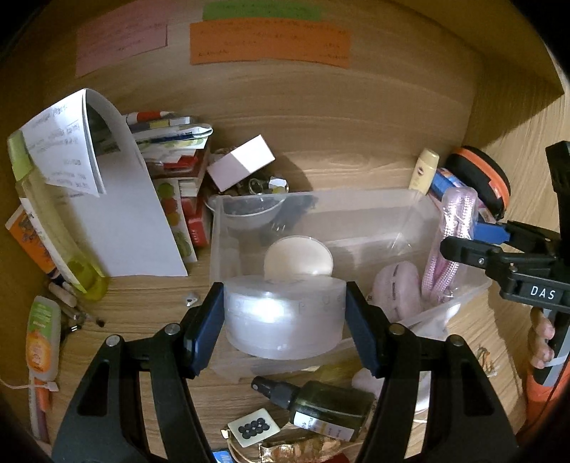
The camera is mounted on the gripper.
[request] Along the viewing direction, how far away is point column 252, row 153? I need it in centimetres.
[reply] Maybe 22 centimetres.
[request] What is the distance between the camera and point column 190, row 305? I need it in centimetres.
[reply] About 20 centimetres.
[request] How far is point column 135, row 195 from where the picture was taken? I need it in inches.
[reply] 6 inches from the camera.
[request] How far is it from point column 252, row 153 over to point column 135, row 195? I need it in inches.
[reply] Somewhere around 5 inches.
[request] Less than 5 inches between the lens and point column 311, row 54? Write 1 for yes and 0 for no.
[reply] 0
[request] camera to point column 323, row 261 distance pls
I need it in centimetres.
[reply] Roughly 17 centimetres.
